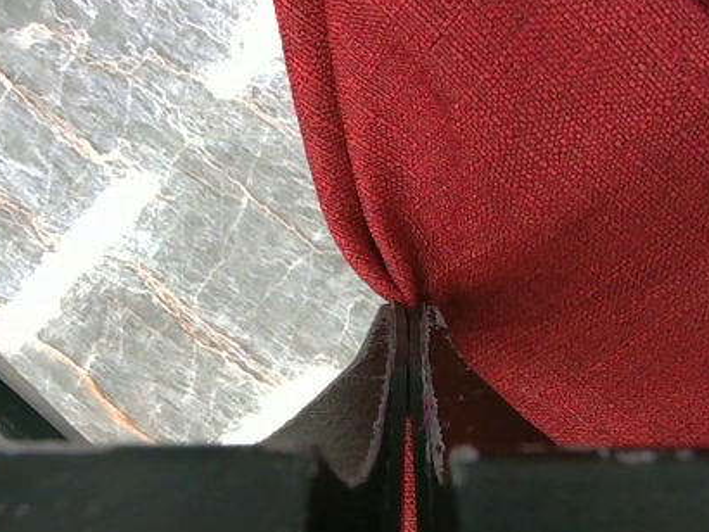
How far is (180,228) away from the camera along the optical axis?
0.166 metres

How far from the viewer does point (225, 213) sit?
6.32 inches

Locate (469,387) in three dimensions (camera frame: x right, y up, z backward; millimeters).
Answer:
(17, -17, -97)

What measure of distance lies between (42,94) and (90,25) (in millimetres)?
23

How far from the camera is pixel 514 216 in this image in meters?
0.131

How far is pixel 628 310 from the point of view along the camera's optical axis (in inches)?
5.27

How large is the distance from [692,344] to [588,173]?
0.142 ft

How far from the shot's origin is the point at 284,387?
17.6cm

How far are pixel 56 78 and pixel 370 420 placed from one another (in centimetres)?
12.0

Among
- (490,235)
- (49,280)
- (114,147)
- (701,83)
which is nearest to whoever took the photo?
(701,83)

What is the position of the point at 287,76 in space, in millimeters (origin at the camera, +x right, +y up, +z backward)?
(-14, 40, -142)

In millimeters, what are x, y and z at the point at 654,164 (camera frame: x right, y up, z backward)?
(55, 19, -119)

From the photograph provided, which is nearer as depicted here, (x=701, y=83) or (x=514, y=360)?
(x=701, y=83)

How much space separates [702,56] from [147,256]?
13.2 cm

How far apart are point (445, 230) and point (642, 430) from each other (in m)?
0.063

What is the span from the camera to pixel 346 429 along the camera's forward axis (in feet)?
0.275

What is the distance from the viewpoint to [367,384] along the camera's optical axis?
0.100m

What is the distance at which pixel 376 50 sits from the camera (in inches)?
4.95

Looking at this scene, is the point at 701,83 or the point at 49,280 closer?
the point at 701,83

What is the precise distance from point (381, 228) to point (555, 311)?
0.040 metres

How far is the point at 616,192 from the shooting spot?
123mm

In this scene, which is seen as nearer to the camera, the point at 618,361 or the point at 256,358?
the point at 618,361

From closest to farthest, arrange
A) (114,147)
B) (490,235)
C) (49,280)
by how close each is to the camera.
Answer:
(490,235)
(114,147)
(49,280)
